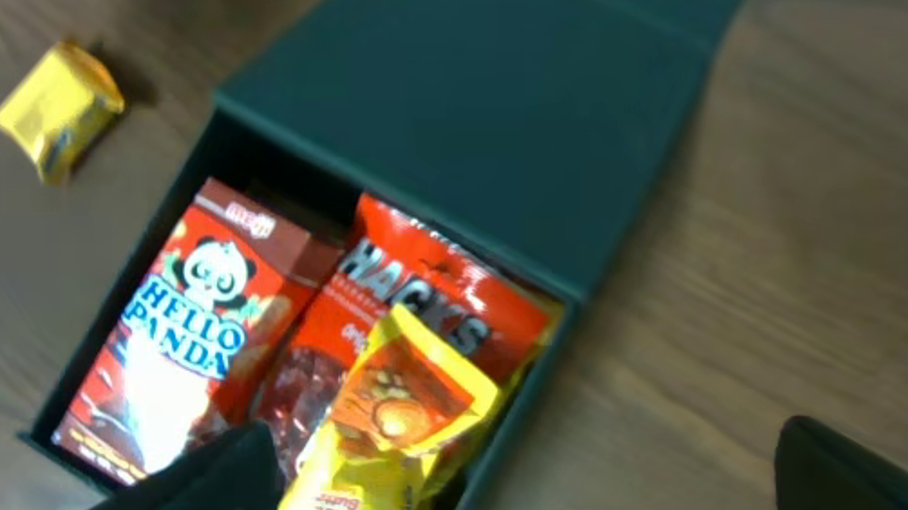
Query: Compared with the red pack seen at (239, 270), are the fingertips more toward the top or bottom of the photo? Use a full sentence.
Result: The fingertips are closer to the bottom edge than the red pack seen at (239, 270).
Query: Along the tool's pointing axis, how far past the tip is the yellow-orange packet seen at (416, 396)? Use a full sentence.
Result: Measured along the approach axis, the fingertips are short of the yellow-orange packet seen at (416, 396) by 12.4 centimeters.
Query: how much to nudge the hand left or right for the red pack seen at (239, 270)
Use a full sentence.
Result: To line the gripper up with the red pack seen at (239, 270), it needs to move 12.8 centimeters left.
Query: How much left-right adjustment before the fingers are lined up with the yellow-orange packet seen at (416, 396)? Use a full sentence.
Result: Laterally, the yellow-orange packet seen at (416, 396) lies away from the gripper tips by 4.3 centimeters left.
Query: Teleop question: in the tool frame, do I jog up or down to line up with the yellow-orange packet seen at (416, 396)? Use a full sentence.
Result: To aim directly at the yellow-orange packet seen at (416, 396), the end effector must shift, in its own frame, down.
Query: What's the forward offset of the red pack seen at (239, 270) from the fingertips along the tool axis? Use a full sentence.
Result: The approach-axis offset between the TCP and the red pack seen at (239, 270) is 16.6 centimeters.
